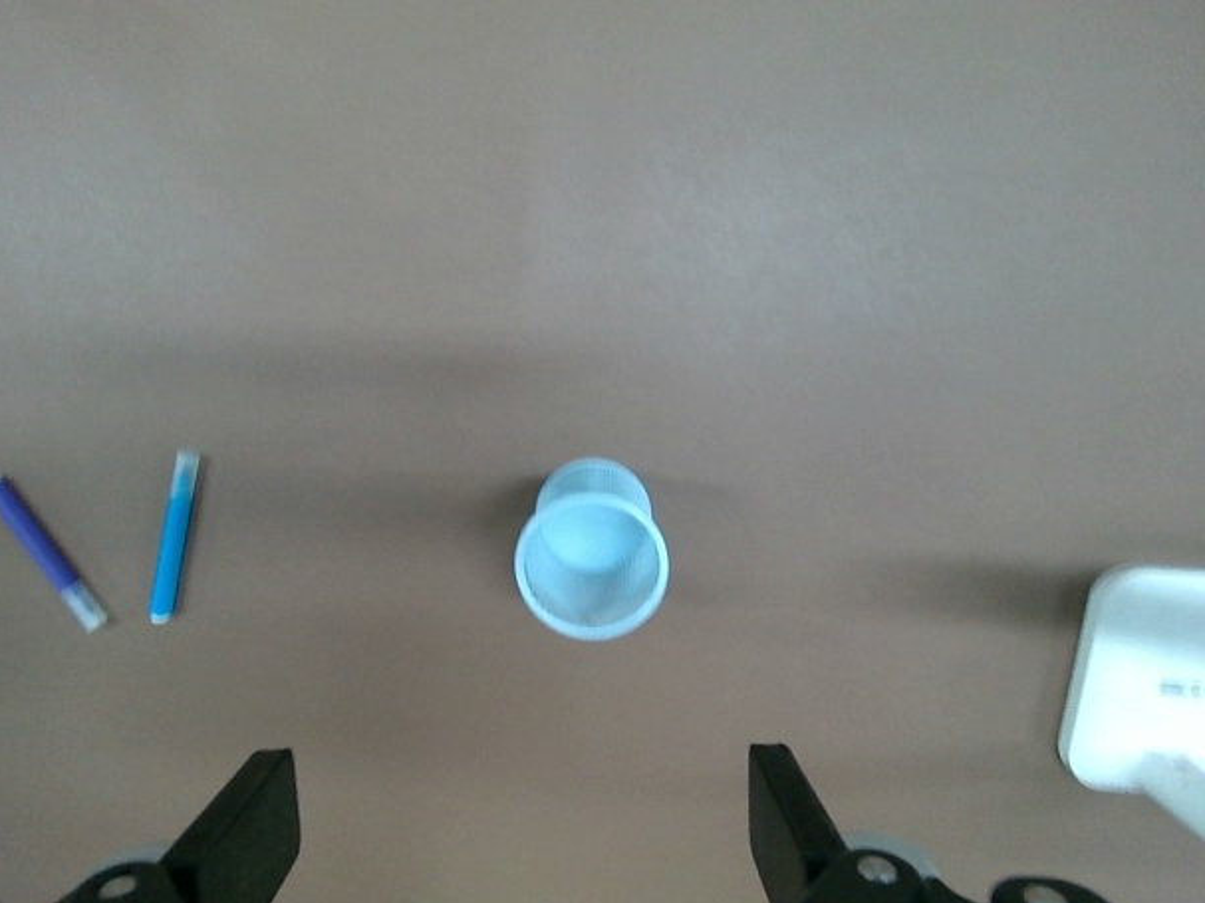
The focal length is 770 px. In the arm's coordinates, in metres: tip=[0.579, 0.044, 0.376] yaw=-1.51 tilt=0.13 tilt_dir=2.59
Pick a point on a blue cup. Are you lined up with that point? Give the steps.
Blue cup: at (592, 552)
Going straight down, the gripper lands at: (593, 444)
Offset right in the image ≈ -0.001 m
Offset up in the image ≈ -0.075 m
Image right, in the arm's axes = (cos(yaw), sin(yaw)) = (cos(-1.51), sin(-1.51)) = (0.061, -0.998)
Image up, in the arm's axes = (-sin(yaw), cos(yaw)) = (0.998, 0.061)
Move = offset right · image right + offset up · image up = -0.001 · (0.061, -0.998) + (-0.075) · (0.998, 0.061) = (-0.075, -0.004) m
New position = tip + move = (0.579, 0.044) + (-0.075, -0.004) = (0.504, 0.040) m
Length of the move = √((-0.075)² + (-0.004)²) = 0.075 m
Lined up (within 0.02 m)? 0.075 ≥ 0.02, so no
